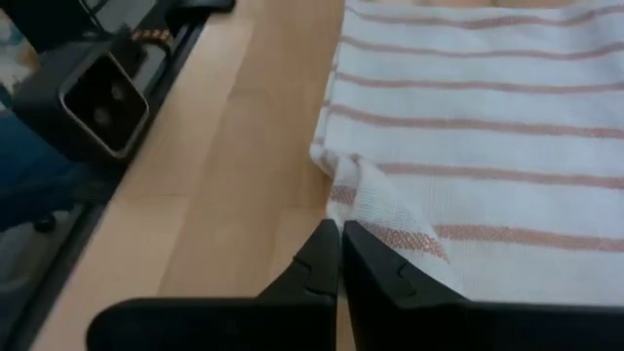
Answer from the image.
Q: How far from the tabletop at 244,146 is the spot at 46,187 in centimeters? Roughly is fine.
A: approx. 11 centimeters
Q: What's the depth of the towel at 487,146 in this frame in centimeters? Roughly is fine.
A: approx. 16 centimeters
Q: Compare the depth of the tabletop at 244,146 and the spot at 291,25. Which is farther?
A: the spot at 291,25
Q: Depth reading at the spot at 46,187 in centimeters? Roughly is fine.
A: approx. 17 centimeters
